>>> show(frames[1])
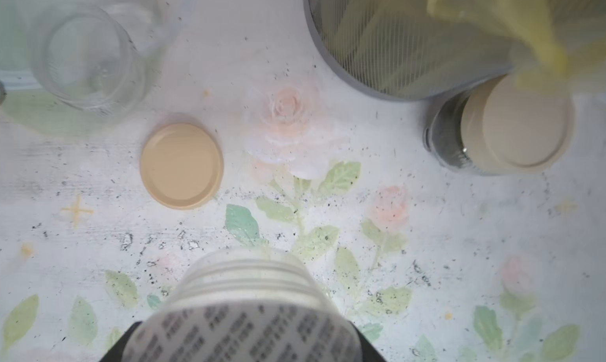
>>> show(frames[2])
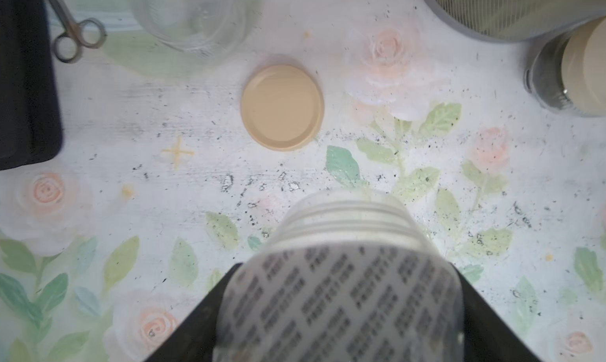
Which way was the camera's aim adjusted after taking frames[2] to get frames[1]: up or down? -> up
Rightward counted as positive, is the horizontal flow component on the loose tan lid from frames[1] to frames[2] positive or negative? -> positive
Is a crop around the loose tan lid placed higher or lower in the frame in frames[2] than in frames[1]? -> higher
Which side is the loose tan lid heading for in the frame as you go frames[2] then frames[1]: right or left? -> left
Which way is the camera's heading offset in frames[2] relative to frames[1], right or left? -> left
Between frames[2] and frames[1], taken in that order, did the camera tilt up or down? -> up
